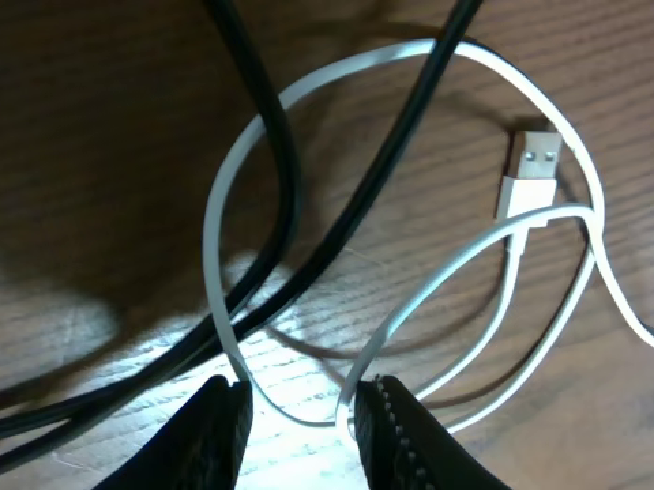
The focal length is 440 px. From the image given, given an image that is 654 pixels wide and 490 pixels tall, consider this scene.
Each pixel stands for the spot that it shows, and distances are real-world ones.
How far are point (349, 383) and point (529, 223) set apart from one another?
6.6 centimetres

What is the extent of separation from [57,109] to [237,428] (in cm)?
7.5

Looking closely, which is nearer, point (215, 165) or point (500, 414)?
point (215, 165)

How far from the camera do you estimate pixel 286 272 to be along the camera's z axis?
0.370ft

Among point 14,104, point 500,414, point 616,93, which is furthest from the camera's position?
point 500,414

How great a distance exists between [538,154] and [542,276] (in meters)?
0.040

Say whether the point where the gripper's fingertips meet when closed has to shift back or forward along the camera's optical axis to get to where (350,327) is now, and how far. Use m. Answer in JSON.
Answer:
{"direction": "forward", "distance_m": 0.029}

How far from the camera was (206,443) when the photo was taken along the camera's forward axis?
6.8cm

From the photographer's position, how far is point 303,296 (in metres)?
0.116

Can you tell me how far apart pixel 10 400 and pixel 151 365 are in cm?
3.4

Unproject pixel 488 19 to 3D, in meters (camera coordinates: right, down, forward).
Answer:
(0.039, -0.055, 0.109)

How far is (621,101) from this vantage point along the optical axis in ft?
0.420

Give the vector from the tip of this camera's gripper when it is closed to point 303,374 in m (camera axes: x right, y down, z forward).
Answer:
(-0.001, 0.003, 0.029)

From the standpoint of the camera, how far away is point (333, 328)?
12.2 cm

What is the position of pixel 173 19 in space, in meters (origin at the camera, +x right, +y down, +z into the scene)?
(-0.032, -0.046, 0.089)

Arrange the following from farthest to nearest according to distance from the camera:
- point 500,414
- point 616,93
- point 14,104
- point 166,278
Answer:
point 500,414
point 616,93
point 166,278
point 14,104

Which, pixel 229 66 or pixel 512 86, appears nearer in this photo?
pixel 229 66

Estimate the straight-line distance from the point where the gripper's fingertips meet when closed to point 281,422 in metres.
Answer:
0.038

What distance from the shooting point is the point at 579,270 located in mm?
143

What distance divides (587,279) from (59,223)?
0.152 m

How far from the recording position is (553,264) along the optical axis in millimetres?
139

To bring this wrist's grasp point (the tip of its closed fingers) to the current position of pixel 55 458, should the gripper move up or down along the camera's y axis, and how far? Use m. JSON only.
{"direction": "down", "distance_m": 0.022}

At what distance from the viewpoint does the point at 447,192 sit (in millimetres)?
121

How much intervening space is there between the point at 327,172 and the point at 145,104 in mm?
44

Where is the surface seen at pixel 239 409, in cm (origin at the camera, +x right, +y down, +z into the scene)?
(-1.8, 3.4, 9.0)

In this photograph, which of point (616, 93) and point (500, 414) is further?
point (500, 414)

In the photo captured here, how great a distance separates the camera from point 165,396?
4.53 inches
